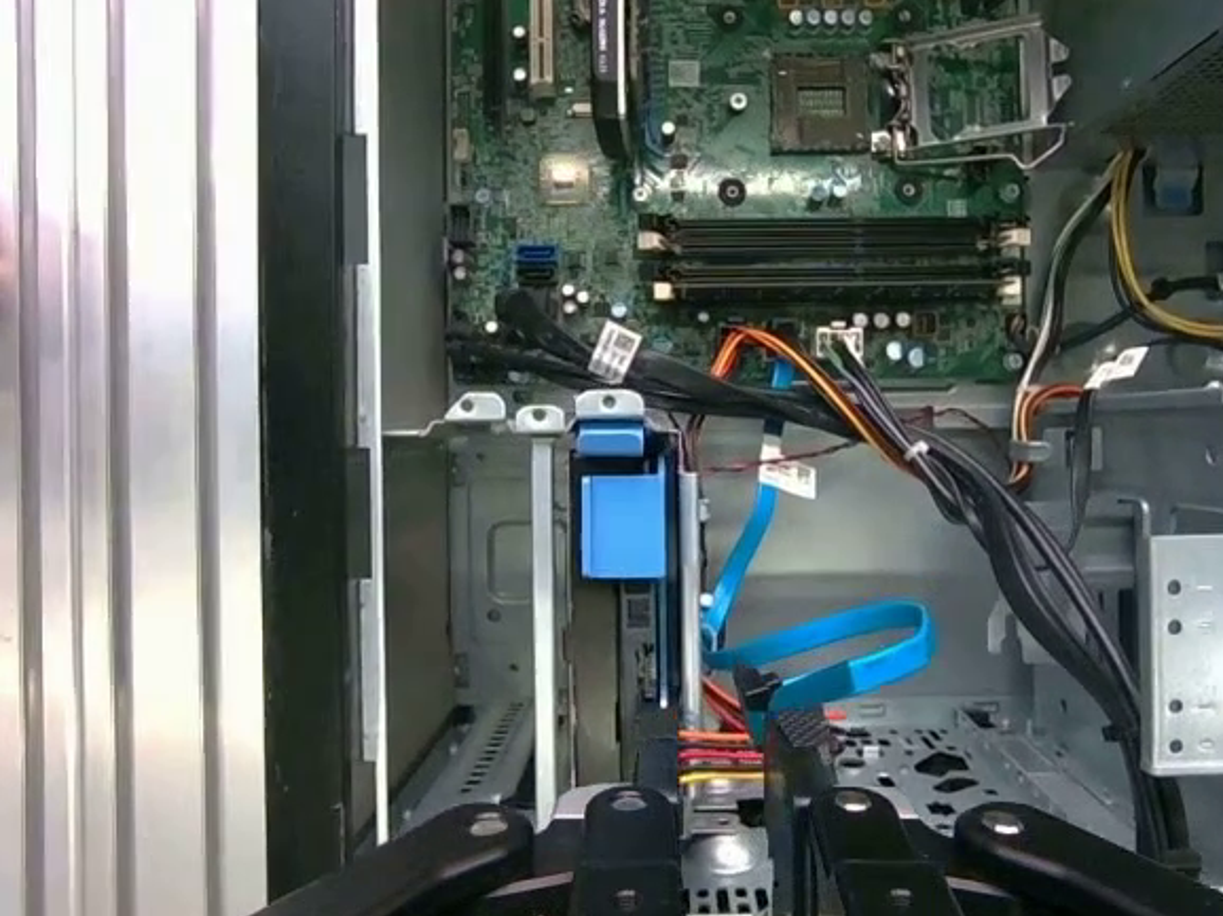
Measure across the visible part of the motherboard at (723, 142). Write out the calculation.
True size ≈ 23.9 cm
Edge pixels: (450, 141), (1027, 145)
Apparent size = √((1027 - 450)² + (145 - 141)²) = 577 px
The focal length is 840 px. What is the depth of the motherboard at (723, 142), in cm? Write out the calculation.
Depth = focal length × true size / apparent size = 840 × 23.9 / 577 = 34.8 cm
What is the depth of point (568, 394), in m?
0.348
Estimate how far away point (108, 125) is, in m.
0.374
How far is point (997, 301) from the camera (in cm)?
35.7
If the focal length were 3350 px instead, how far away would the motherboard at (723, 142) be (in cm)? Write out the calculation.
Depth = focal length × true size / apparent size = 3350 × 23.9 / 577 = 138.8 cm
